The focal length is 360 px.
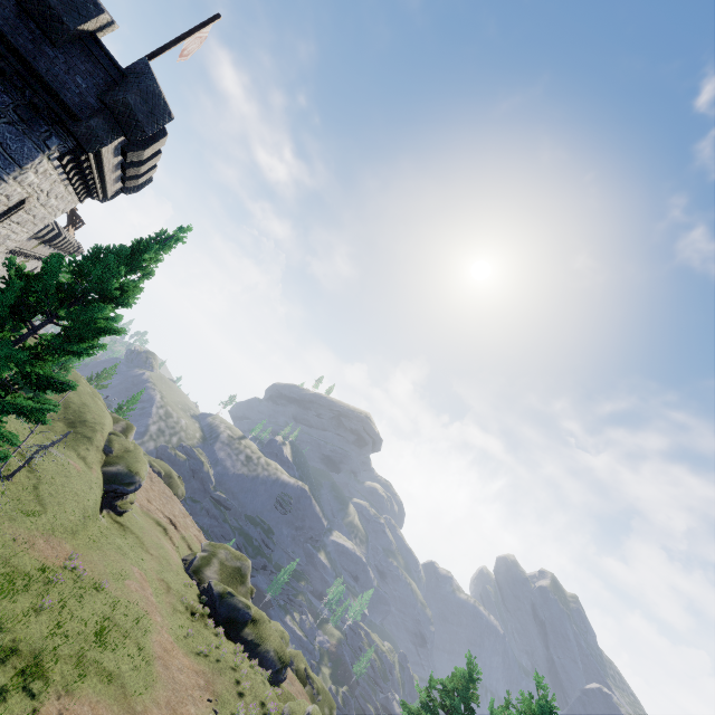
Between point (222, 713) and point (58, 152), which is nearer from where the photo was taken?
point (58, 152)

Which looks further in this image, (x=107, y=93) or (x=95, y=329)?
(x=107, y=93)

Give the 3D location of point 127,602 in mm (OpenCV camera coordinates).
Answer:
(-16155, 17256, 25156)

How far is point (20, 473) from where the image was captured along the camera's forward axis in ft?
84.8

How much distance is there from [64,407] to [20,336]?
41541mm

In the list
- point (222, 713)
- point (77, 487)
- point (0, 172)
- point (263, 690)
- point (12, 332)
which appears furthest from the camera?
point (77, 487)

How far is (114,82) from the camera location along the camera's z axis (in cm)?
1165

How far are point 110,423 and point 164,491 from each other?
74.2ft

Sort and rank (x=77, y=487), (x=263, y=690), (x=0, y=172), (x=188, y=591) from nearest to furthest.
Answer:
1. (x=0, y=172)
2. (x=263, y=690)
3. (x=77, y=487)
4. (x=188, y=591)

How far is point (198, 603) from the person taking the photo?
112ft

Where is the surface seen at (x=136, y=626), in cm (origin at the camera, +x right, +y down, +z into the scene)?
(-1456, 1773, 2359)

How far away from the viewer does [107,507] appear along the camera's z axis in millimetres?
39250

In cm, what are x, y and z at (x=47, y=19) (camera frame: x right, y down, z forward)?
(-896, -976, 1033)

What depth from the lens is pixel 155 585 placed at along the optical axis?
31.6 meters

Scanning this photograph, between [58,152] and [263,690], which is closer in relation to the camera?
[58,152]

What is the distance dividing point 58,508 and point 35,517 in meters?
3.13

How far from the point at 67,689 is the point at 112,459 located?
101 ft

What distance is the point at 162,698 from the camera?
19656mm

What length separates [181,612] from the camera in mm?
31234

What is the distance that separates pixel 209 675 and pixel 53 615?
11.9m

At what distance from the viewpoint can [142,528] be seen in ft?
137

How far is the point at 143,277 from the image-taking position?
11.5 metres

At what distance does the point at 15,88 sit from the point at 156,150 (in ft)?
16.5
